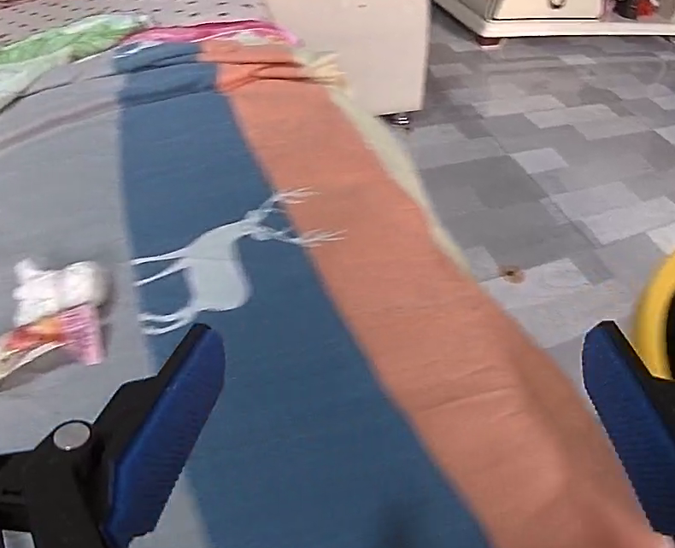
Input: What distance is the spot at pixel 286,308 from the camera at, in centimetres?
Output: Maybe 34.9 cm.
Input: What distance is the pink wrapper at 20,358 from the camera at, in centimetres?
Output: Maybe 31.5 cm.
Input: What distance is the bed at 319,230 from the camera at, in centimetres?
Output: Maybe 40.2 cm.
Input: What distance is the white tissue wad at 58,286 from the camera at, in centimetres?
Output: Maybe 34.6 cm.
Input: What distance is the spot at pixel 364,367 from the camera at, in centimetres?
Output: Maybe 31.7 cm.
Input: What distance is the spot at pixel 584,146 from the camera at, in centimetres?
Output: Maybe 138.5 cm.
